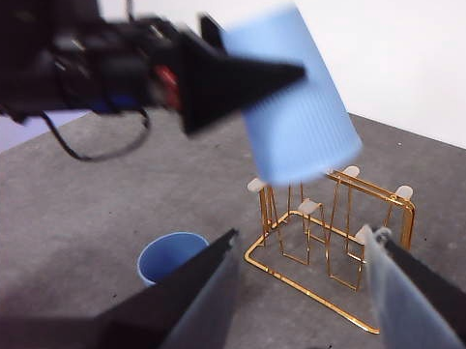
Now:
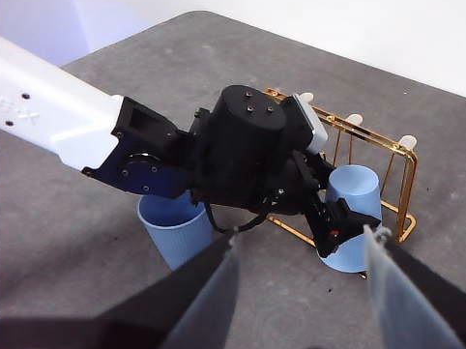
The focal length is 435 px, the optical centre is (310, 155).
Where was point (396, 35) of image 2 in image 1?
[389, 89]
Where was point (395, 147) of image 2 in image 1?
[393, 198]
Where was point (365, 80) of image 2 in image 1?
[361, 132]
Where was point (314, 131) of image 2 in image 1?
moved
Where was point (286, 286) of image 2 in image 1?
[286, 343]
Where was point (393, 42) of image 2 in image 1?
[387, 95]
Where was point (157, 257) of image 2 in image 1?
hidden
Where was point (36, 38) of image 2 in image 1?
hidden
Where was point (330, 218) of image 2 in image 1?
moved
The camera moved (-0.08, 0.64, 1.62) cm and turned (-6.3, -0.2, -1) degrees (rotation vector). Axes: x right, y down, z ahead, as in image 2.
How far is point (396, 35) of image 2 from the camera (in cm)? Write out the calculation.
In image 1: (389, 89)
Lens distortion: small
Without the rotation = (389, 89) rotated by (6.3, 0.2, 1) degrees = (394, 40)
Disparity in y = 40 − 35 = 5 px, too small to triangulate
Estimated depth ≈ 88.2 cm
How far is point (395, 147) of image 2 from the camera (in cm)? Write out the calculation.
In image 1: (393, 198)
Lens distortion: small
Without the rotation = (393, 198) rotated by (6.3, 0.2, 1) degrees = (394, 151)
Disparity in y = 151 − 147 = 4 px, too small to triangulate
Estimated depth ≈ 48.3 cm
